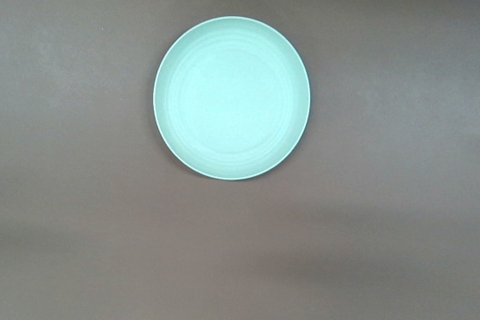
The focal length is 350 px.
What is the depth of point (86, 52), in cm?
49.8
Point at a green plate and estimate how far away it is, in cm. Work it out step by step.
Pixel: (232, 98)
Endpoints: (174, 155), (288, 41)
Size in pixels = √((288 - 174)² + (155 - 41)²) = 161 px
Real size ≈ 22.5 cm
Depth = focal length × real size / size in pixels = 350 × 22.5 / 161 = 48.9 cm
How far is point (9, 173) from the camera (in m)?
0.539
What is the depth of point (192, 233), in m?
0.563
